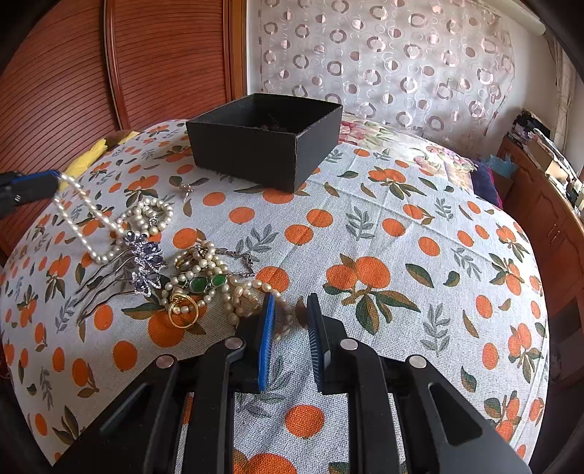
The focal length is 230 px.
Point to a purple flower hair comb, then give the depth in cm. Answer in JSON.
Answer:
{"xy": [144, 263], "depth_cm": 13.0}

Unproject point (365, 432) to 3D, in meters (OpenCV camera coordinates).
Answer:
(0.019, 0.047, 0.040)

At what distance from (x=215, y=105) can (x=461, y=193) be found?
1.29 m

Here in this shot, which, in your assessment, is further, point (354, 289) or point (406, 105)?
point (406, 105)

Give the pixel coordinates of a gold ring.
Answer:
(183, 310)

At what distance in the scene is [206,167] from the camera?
8.73 inches

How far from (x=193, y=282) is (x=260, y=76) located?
7.749ft

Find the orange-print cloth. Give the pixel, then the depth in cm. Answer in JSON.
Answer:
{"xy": [402, 255], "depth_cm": 15.4}

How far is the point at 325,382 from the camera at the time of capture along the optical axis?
0.215ft

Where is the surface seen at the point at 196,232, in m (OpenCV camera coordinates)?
(-0.073, -0.010, 0.165)

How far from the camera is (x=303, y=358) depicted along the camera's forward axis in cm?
10.9

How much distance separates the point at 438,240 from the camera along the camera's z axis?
0.542 ft

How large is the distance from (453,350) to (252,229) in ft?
0.55

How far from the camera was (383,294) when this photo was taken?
0.13 m

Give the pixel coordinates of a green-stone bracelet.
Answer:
[199, 283]

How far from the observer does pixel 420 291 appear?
13.5cm

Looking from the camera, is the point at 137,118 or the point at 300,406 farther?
the point at 137,118

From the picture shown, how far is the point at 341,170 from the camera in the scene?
226mm

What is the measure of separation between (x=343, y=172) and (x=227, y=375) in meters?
0.21

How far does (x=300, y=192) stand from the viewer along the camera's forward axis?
0.20 meters

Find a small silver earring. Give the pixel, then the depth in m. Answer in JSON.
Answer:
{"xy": [186, 190], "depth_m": 0.198}

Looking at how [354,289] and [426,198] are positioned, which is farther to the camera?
[426,198]
